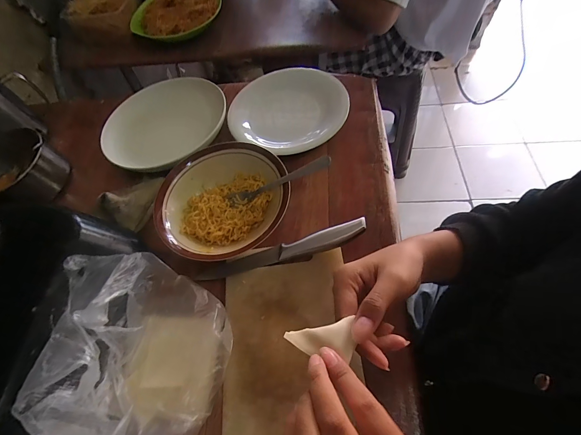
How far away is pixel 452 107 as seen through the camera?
1717mm

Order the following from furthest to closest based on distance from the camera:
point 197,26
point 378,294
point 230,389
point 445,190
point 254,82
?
point 445,190, point 197,26, point 254,82, point 230,389, point 378,294

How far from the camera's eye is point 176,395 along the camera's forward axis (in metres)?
0.287

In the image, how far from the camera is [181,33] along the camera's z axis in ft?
2.169

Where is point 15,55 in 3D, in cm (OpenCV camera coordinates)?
(-66.7, -39.3, 70.1)

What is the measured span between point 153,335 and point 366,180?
33.9 cm

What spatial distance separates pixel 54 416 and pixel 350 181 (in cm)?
39.8

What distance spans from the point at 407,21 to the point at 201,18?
1.722 ft

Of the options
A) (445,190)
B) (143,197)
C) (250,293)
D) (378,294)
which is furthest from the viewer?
(445,190)

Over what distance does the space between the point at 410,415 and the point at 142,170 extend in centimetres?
47.1

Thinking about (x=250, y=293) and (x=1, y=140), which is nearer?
(x=250, y=293)

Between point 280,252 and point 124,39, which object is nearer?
point 280,252

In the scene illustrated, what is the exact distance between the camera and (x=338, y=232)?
1.177 ft

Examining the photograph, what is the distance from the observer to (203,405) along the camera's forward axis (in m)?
0.281

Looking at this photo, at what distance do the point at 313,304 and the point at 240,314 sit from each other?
0.087 metres

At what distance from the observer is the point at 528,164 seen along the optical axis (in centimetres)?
132.2

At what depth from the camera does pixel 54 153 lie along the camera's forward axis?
49.7cm

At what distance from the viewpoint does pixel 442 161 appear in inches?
54.40

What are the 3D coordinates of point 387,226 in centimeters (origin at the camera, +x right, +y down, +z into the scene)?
(12.4, 1.2, 37.8)

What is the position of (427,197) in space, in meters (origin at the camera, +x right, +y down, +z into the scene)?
(0.594, -0.086, 1.286)

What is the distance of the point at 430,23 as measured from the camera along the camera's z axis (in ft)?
2.659

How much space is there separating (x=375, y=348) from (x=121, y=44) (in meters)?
0.829

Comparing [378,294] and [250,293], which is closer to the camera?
[378,294]
